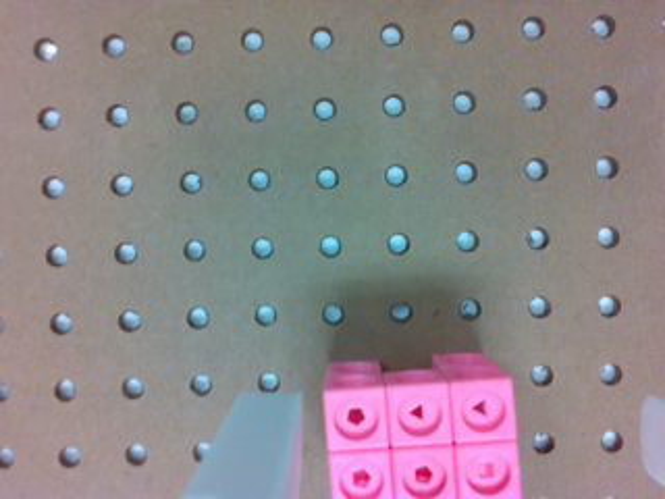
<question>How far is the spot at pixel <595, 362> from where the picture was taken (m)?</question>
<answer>0.234m or so.</answer>
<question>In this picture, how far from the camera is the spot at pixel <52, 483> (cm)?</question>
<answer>Around 23.9cm.</answer>
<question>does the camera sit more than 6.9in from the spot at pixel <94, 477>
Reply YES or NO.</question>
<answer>YES</answer>
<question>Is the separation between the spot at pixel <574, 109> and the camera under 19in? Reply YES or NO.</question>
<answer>YES</answer>
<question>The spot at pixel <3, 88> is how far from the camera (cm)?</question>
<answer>23.2cm from the camera.</answer>
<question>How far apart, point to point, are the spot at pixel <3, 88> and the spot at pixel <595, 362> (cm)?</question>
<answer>It comes to 23.7cm.</answer>
